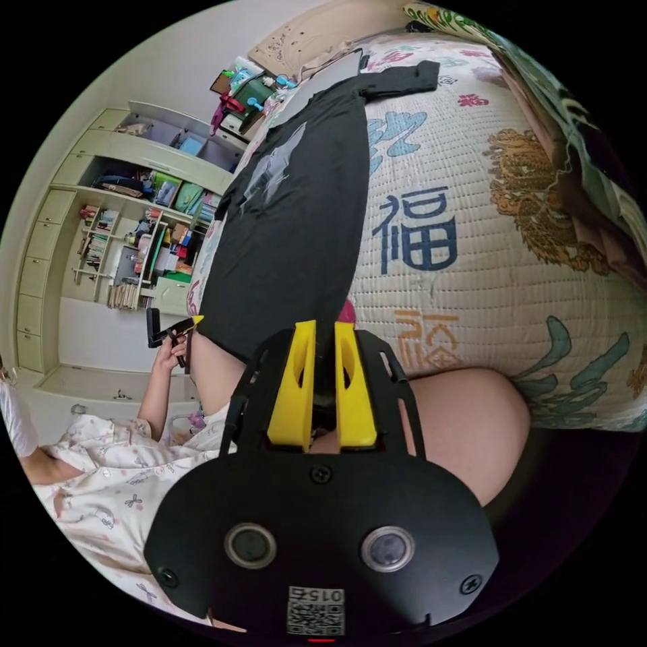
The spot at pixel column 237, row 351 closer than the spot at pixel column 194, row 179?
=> yes
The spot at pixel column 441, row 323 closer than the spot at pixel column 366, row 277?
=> yes
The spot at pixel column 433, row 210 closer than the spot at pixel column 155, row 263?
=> yes
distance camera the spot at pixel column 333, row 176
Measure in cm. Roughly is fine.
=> 26 centimeters, roughly.
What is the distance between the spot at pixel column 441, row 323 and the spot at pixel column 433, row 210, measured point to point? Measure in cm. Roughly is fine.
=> Roughly 12 centimeters in a straight line.
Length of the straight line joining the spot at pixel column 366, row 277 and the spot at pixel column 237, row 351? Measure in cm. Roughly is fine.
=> Straight line: 31 centimeters.
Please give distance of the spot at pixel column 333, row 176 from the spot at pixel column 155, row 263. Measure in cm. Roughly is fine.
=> They're about 326 centimeters apart.
